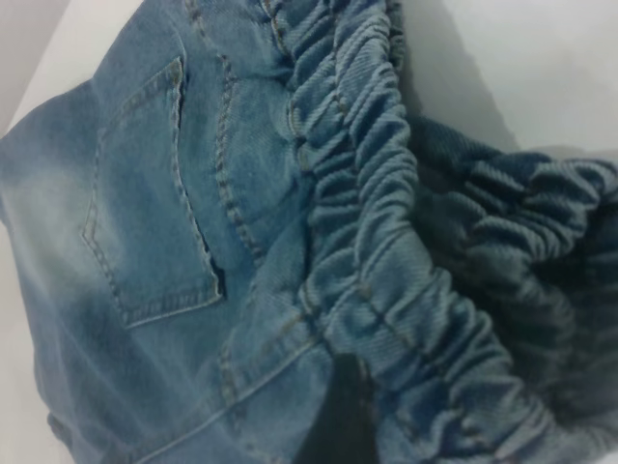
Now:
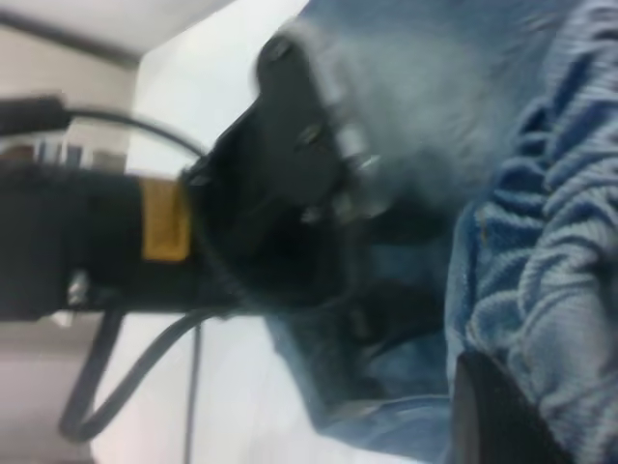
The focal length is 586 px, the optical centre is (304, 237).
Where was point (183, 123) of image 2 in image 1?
out of view
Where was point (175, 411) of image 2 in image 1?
out of view
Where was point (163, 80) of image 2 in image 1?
out of view
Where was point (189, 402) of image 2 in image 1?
out of view
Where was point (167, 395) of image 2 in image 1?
out of view
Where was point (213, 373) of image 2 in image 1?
out of view
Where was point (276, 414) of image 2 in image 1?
out of view
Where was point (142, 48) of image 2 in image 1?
out of view
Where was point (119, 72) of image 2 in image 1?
out of view
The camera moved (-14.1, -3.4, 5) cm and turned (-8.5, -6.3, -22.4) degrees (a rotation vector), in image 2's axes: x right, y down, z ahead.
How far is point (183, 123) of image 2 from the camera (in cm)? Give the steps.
Match in image 1: out of view, so can't triangulate
Depth by eye ≈ 72.2 cm
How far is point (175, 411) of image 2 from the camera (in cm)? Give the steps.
Match in image 1: out of view, so can't triangulate
Depth by eye ≈ 61.7 cm
